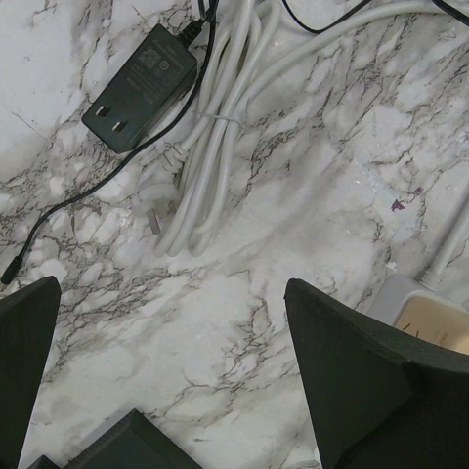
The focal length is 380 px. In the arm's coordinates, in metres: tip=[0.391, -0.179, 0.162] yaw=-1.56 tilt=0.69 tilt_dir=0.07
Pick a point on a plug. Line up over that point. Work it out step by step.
Plug: at (158, 72)
Going straight down, the gripper lands at: (186, 240)
Gap right in the image: about -0.016 m
Gap up in the image: about 0.101 m
Image right, in the arm's axes = (cos(yaw), sin(yaw)) = (cos(-1.56), sin(-1.56)) = (0.011, -1.000)
Image up, in the arm's axes = (-sin(yaw), cos(yaw)) = (1.000, 0.011)
Move = gap right * image right + gap up * image up = -0.016 * (0.011, -1.000) + 0.101 * (1.000, 0.011) = (0.101, 0.017) m
Goal = tip + move = (0.391, -0.179) + (0.101, 0.017) = (0.492, -0.162) m
Length of the move = sqrt(0.101^2 + 0.017^2) = 0.102 m
Already lined up (within 0.02 m)? 0.102 >= 0.02, so no
